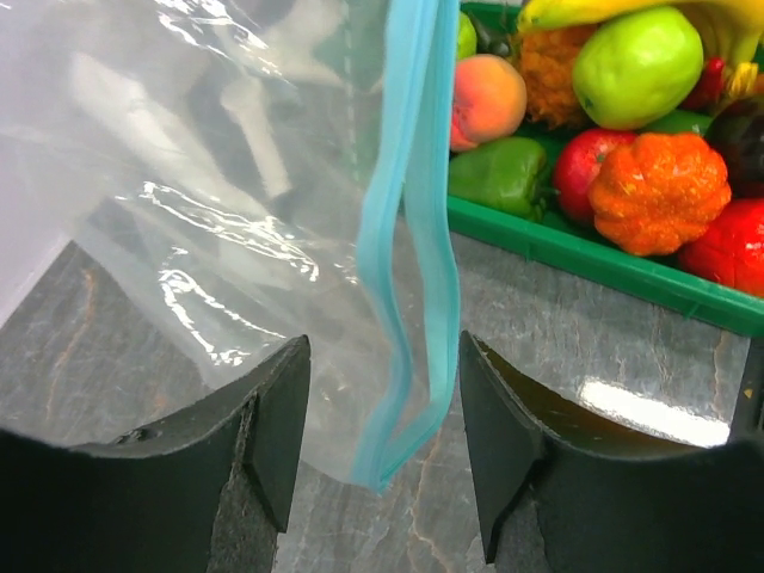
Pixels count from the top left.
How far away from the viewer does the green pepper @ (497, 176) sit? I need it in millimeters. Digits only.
371

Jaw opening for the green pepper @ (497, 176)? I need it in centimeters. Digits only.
7.7

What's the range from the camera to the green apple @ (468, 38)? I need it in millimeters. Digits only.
404

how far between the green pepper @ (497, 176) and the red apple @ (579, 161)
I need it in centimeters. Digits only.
6.2

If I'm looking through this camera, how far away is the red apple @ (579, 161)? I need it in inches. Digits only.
14.0

